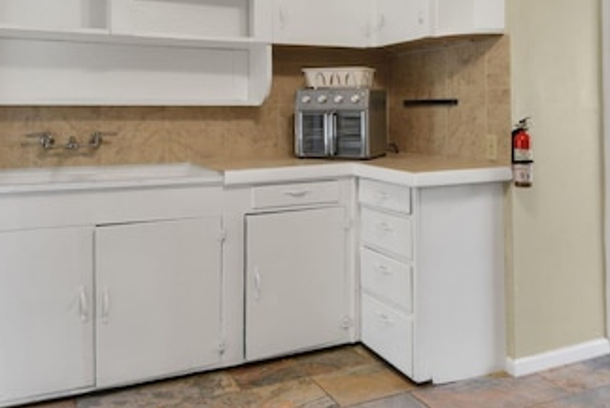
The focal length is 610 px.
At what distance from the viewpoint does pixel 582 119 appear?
2.85 metres

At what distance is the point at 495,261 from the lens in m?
2.80

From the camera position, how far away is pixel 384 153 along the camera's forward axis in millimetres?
3272

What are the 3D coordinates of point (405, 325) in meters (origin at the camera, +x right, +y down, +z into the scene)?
(0.45, 0.52, 2.75)

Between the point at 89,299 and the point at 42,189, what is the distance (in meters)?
0.49

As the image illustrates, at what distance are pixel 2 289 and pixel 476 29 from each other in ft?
7.47

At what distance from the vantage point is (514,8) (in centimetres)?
264

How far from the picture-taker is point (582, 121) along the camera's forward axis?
2.85 metres

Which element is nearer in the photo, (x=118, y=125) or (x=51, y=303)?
(x=51, y=303)

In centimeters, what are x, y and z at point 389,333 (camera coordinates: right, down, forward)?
(40, 58, 287)

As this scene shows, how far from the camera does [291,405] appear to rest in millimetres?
2603

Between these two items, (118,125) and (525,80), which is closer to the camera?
(525,80)

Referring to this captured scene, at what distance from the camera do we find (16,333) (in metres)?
2.59

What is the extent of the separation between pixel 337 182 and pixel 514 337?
108 centimetres

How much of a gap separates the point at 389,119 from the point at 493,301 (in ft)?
4.53

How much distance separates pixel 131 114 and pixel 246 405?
1.54 metres

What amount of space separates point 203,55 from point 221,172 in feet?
2.60

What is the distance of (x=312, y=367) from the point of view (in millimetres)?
2955

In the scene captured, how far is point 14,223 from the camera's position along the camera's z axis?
8.33 feet

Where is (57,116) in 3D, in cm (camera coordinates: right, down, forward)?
(-120, -44, 307)
